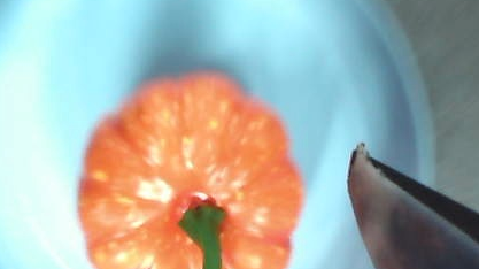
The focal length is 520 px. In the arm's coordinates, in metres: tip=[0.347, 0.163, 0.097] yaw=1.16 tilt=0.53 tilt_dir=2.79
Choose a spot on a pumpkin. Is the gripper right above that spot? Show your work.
Pumpkin: pixel (190, 186)
Spot straight below the gripper: (171, 161)
Gap right in the picture ≈ 0.005 m
Gap up in the picture ≈ -0.007 m
Picture right, in the arm's axes = (cos(yaw), sin(yaw)) = (cos(1.16), sin(1.16)) = (0.399, 0.917)
Picture up, in the arm's axes = (-sin(yaw), cos(yaw)) = (-0.917, 0.399)
Move = gap right * picture right + gap up * picture up = 0.005 * (0.399, 0.917) + (-0.007) * (-0.917, 0.399) = (0.008, 0.002) m
Goal = tip + move = (0.347, 0.163) + (0.008, 0.002) = (0.355, 0.165) m
Distance to move = sqrt(0.008^2 + 0.002^2) = 0.008 m
Lined up (within 0.02 m)? 0.008 < 0.02, so yes
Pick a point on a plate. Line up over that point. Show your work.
Plate: pixel (24, 20)
Spot straight below the gripper: (171, 161)
Gap right in the picture ≈ -0.063 m
Gap up in the picture ≈ 0.055 m
Picture right, in the arm's axes = (cos(yaw), sin(yaw)) = (cos(1.16), sin(1.16)) = (0.399, 0.917)
Picture up, in the arm's axes = (-sin(yaw), cos(yaw)) = (-0.917, 0.399)
Move = gap right * picture right + gap up * picture up = -0.063 * (0.399, 0.917) + 0.055 * (-0.917, 0.399) = (-0.076, -0.036) m
Goal = tip + move = (0.347, 0.163) + (-0.076, -0.036) = (0.271, 0.127) m
Distance to move = sqrt((-0.076)^2 + (-0.036)^2) = 0.084 m
Lined up before the move (within 0.02 m)? 0.084 >= 0.02, so no
